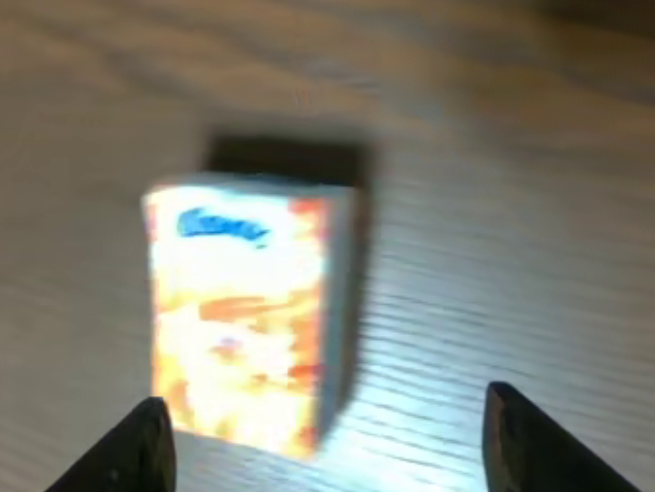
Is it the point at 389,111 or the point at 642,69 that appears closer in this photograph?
the point at 642,69

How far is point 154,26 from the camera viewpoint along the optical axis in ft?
0.616

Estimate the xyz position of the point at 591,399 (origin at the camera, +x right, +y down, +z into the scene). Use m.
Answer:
(0.072, 0.041, 0.174)

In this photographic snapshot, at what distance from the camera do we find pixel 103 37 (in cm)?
19.4

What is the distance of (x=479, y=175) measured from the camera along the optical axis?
0.557ft

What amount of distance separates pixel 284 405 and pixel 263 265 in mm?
38

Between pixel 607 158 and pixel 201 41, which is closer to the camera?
pixel 607 158

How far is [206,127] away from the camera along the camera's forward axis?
19.0 centimetres

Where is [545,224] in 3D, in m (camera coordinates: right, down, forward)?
(0.057, -0.006, 0.168)

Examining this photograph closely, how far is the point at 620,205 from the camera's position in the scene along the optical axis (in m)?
0.161

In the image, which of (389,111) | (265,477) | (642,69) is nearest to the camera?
(642,69)

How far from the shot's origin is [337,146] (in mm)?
180

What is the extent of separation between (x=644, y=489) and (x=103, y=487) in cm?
15.9

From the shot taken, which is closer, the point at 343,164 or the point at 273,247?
the point at 273,247

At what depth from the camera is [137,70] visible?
193 millimetres

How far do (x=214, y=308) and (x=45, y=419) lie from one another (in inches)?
4.51

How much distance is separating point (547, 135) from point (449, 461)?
9.9cm

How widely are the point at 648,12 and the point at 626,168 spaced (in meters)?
0.038

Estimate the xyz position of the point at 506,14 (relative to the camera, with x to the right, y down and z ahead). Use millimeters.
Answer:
(46, -59, 159)

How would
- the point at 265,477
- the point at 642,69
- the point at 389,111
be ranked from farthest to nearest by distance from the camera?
1. the point at 265,477
2. the point at 389,111
3. the point at 642,69

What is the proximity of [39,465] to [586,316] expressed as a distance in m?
0.203

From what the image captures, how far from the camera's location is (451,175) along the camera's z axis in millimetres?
172

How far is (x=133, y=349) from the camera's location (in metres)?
0.217
